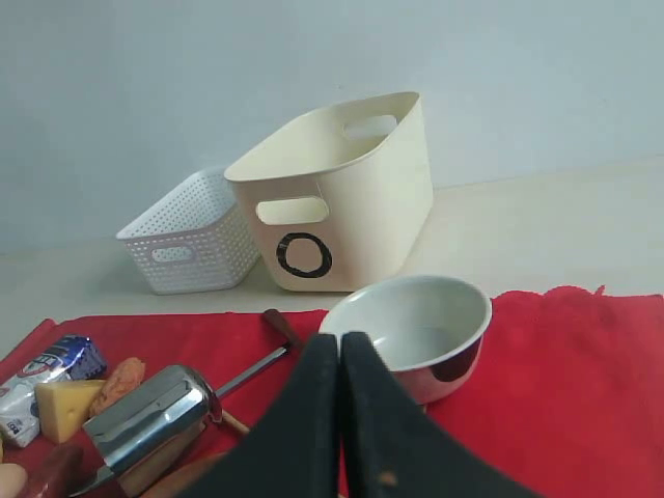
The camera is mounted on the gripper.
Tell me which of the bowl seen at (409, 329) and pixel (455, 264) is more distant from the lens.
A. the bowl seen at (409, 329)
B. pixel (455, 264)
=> B
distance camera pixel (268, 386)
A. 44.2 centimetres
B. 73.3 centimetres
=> A
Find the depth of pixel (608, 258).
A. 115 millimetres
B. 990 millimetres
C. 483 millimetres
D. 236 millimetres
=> C
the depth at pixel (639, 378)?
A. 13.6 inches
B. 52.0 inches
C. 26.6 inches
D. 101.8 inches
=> A
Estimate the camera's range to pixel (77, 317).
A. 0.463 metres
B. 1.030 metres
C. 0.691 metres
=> C
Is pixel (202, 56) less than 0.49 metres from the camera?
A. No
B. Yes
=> A
